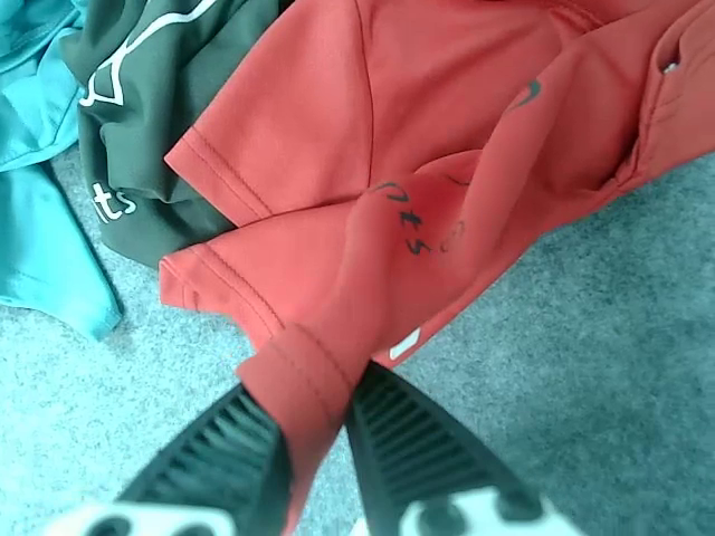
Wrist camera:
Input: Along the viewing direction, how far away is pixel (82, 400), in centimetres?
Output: 24.5 cm
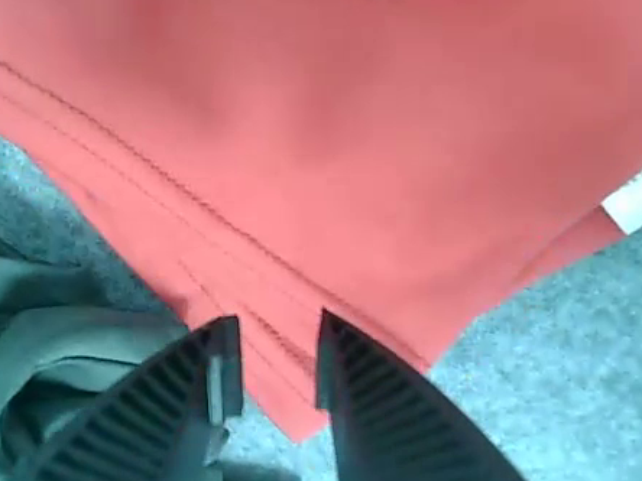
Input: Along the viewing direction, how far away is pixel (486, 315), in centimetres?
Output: 17.7 cm
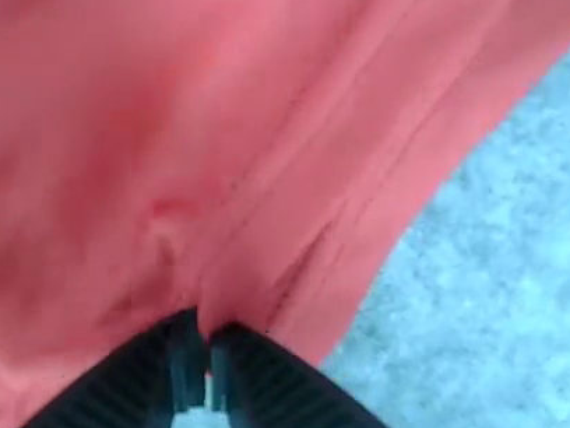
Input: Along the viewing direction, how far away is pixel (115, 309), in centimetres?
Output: 12.8 cm
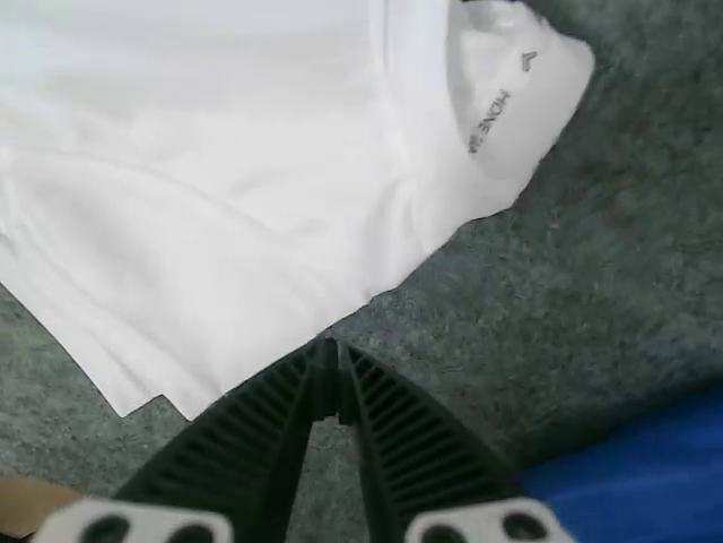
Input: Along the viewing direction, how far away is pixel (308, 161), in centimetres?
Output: 19.0 cm
